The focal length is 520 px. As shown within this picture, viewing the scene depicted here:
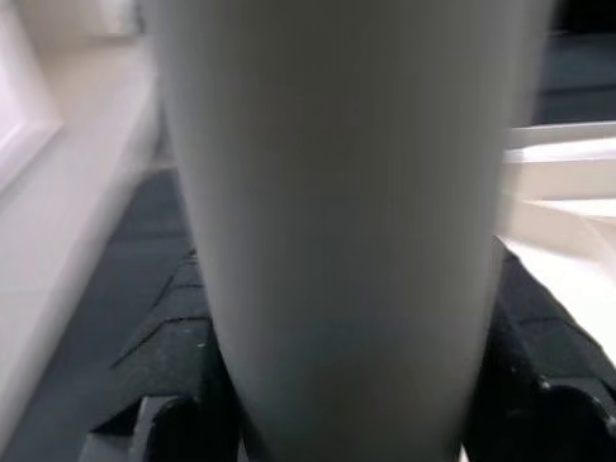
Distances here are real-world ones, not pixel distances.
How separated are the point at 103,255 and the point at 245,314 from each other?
16.09 inches

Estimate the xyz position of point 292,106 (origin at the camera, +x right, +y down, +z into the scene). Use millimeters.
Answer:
(-1, -11, 46)

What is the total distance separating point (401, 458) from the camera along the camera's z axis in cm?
6.2

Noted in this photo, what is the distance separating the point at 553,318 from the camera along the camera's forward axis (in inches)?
2.66

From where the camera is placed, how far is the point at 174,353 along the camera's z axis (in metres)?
0.063

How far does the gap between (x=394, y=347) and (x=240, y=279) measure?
0.018 m

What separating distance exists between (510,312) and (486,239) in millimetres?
18

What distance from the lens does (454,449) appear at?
0.069m

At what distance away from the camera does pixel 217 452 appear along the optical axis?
6.4 cm

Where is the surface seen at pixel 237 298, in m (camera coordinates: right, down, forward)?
(-0.007, 0.007, 0.054)

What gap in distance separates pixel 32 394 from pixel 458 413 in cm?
32.0

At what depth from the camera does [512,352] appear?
0.064 meters

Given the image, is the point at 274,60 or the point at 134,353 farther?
the point at 134,353

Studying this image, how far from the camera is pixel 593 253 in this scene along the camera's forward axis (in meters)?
0.338

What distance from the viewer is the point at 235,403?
65 millimetres

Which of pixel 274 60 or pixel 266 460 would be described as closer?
pixel 274 60

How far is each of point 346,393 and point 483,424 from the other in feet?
0.077

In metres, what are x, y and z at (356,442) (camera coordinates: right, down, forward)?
(0.006, 0.024, 0.060)

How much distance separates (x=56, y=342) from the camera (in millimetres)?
346

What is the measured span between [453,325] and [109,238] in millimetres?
436
